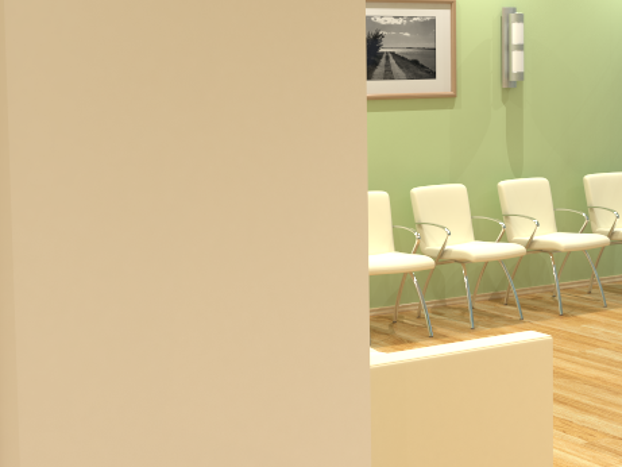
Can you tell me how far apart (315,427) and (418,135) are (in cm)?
533

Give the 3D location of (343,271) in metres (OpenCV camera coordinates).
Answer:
(0.09, 0.10, 3.19)

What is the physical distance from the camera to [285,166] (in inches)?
120

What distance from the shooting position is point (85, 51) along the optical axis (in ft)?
9.02

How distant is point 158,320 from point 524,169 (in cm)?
628

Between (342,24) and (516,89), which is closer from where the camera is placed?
(342,24)

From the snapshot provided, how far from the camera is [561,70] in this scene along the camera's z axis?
896 cm

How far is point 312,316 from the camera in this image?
10.3 feet

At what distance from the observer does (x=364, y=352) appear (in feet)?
10.7

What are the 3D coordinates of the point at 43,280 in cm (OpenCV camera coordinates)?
(-62, 11, 276)

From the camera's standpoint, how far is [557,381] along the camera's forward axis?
6.48 meters

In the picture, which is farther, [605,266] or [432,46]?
[605,266]

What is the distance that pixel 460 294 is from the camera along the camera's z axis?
341 inches

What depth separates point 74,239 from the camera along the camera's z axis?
2.79 m

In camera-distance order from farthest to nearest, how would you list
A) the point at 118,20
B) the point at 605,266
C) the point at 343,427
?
the point at 605,266, the point at 343,427, the point at 118,20

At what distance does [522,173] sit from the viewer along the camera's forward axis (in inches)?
349

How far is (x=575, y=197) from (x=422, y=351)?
216 inches

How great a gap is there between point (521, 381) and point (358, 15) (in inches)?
62.1

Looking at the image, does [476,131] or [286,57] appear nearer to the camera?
[286,57]

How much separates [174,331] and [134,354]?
116 mm

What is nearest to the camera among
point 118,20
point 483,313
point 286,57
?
point 118,20

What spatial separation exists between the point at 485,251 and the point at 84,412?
5240 mm

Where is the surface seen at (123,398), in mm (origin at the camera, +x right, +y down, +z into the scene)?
(-451, 396, 2894)
